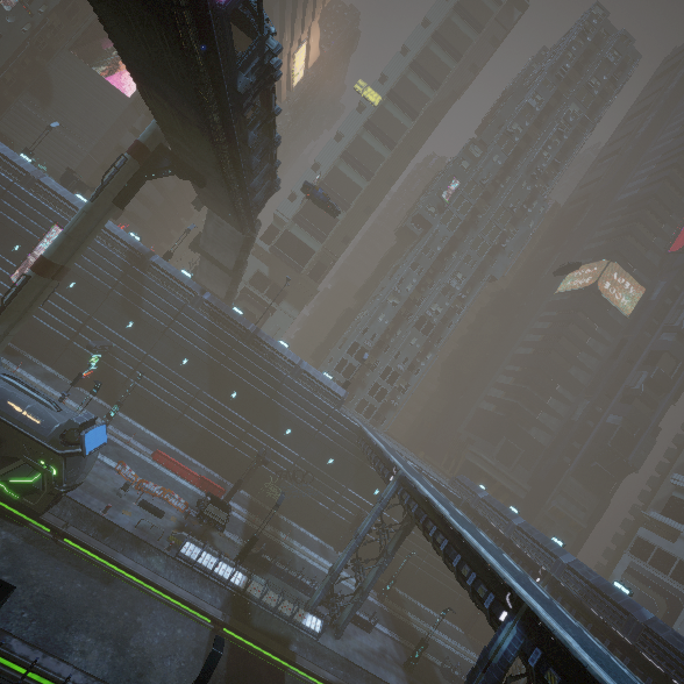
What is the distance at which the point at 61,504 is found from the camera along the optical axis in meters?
21.1

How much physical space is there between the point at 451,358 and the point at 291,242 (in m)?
39.3

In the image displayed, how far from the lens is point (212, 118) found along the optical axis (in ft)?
54.5

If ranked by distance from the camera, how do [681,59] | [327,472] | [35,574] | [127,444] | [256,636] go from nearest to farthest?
[35,574]
[256,636]
[127,444]
[327,472]
[681,59]

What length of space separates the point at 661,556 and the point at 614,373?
25466 millimetres

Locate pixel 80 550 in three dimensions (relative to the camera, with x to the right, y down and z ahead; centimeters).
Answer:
(-1389, 1113, 1968)

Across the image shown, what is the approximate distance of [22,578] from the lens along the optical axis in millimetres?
16658

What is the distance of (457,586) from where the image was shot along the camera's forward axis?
135 feet

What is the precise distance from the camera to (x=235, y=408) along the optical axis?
3718 cm

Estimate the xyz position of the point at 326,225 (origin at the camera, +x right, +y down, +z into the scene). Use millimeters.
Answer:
(-2310, -17297, 55518)

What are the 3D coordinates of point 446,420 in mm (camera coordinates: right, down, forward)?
(18902, 14288, 67209)

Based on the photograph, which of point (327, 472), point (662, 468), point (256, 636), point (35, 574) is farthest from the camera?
point (662, 468)

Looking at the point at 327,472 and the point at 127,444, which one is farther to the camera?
the point at 327,472

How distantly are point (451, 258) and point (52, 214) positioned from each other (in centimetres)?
4908

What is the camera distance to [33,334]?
112 ft

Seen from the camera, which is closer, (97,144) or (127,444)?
(127,444)

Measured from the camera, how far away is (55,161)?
44.2 m

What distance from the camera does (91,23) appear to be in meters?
45.4

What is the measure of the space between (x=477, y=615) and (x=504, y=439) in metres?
25.2

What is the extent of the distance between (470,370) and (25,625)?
66.5m

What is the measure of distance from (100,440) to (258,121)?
760 inches

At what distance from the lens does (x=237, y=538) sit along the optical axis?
28781 millimetres

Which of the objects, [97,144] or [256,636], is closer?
[256,636]
